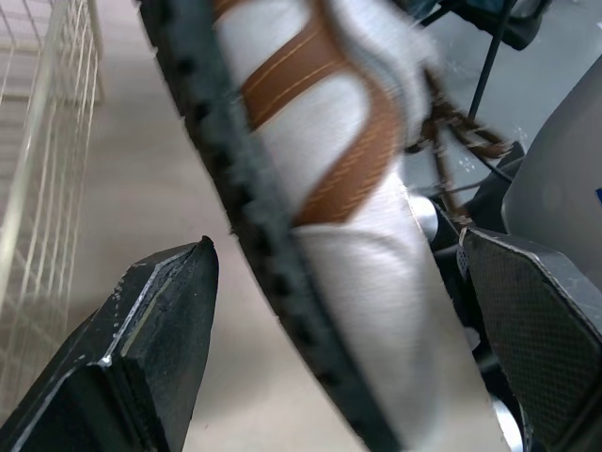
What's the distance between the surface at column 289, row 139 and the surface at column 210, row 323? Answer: 5.1 centimeters
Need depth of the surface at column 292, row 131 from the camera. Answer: 8.4 centimeters
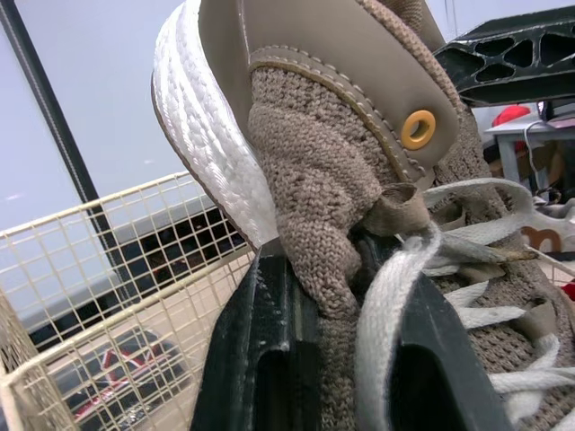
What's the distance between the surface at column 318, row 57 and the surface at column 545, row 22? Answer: 7.9 centimeters
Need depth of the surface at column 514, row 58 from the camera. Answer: 10.5 centimeters
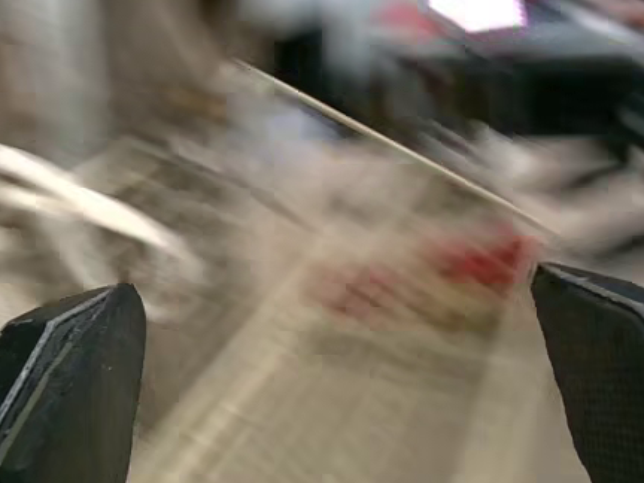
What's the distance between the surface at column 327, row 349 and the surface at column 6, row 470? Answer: 32.3 centimeters
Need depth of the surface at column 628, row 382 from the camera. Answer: 7.6 centimeters
